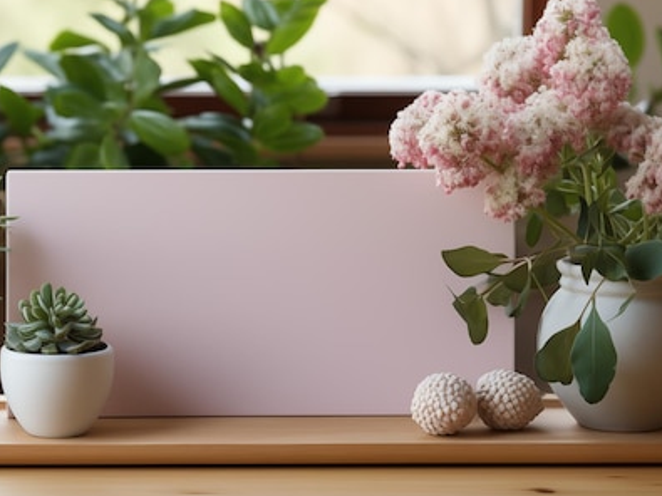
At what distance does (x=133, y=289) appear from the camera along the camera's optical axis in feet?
3.94

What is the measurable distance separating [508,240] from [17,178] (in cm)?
42

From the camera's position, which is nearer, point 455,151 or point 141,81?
point 455,151

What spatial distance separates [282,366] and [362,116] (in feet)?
5.93

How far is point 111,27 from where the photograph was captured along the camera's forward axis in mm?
2278

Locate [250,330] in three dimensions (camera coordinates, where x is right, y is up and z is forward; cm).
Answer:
(-7, -7, 121)

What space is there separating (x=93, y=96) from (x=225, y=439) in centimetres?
125

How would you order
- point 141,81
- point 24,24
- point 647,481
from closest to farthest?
point 647,481, point 141,81, point 24,24

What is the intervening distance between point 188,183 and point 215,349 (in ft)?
0.48

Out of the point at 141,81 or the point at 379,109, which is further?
the point at 379,109

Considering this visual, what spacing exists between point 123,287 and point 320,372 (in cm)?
19

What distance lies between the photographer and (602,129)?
1141 mm

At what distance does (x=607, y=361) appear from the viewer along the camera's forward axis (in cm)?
109

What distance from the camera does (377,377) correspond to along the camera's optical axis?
4.01 ft

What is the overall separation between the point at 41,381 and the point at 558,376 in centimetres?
41

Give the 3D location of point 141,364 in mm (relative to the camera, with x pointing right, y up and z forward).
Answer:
(-164, -101, 1209)

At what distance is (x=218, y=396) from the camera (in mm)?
1216

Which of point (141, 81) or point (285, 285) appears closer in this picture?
point (285, 285)

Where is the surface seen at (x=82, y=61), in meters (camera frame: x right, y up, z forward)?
(-0.40, 0.30, 2.26)

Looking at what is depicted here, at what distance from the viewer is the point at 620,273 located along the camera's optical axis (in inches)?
43.4

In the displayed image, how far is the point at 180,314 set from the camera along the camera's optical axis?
47.4 inches

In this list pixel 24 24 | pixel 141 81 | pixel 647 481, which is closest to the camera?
pixel 647 481

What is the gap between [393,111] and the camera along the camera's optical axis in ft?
9.76
